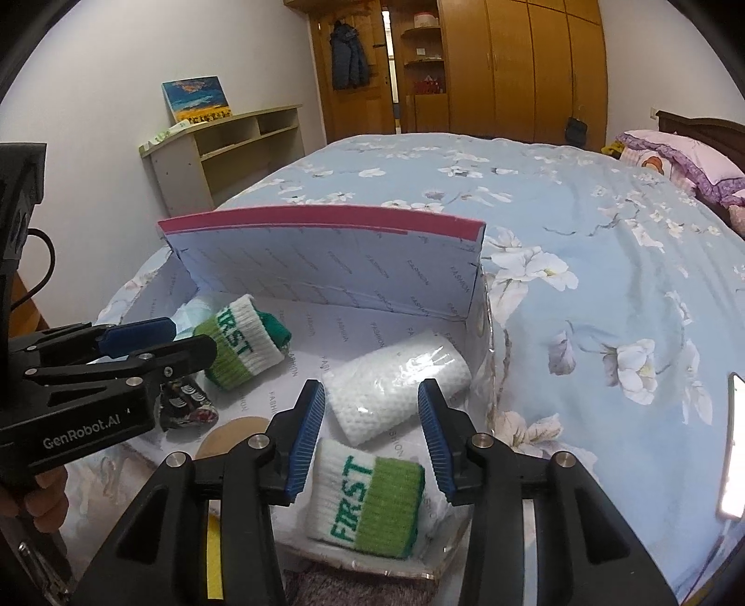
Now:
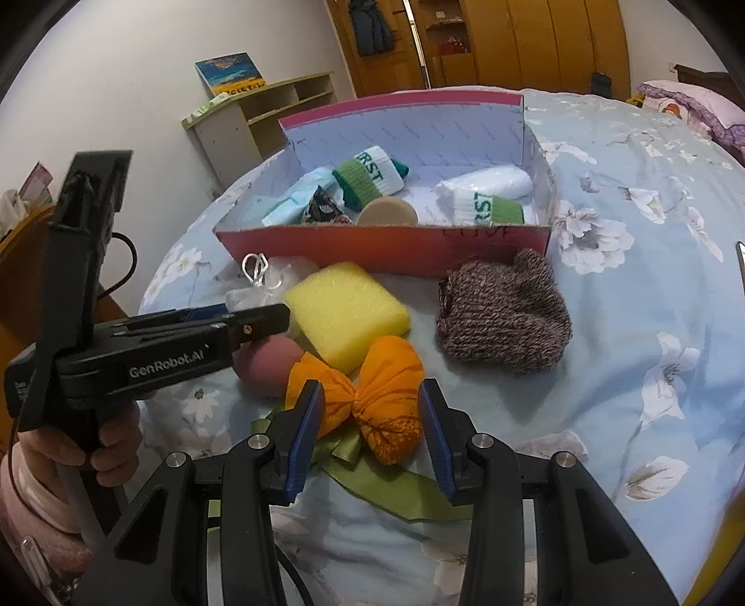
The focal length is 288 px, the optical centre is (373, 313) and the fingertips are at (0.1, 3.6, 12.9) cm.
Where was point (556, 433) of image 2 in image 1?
out of view
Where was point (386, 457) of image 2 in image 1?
out of view
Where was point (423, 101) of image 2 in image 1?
[319, 222]
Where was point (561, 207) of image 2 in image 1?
[505, 428]
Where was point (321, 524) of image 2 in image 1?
out of view
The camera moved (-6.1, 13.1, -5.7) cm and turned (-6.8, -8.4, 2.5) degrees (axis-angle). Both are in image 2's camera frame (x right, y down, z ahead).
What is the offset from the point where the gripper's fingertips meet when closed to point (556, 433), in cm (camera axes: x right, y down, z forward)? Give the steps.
In image 1: out of view, so can't triangulate
Estimated depth ≈ 11.1 cm
Right of the camera ≈ 9.0 cm
Down from the camera ≈ 5.9 cm
From the fingertips = (right, down, depth) − fingertips = (9.0, 5.9, 11.1) − (0.1, 3.6, 12.9) = (8.9, 2.3, -1.8) cm
Between the fingers? no
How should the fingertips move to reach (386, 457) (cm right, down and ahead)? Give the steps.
In image 1: out of view, so can't triangulate
Estimated depth ≈ 11.7 cm
Right of the camera ≈ 0.6 cm
Down from the camera ≈ 6.4 cm
From the fingertips = (right, down, depth) − fingertips = (0.6, 6.4, 11.7) − (0.1, 3.6, 12.9) = (0.5, 2.8, -1.2) cm
Between the fingers? no
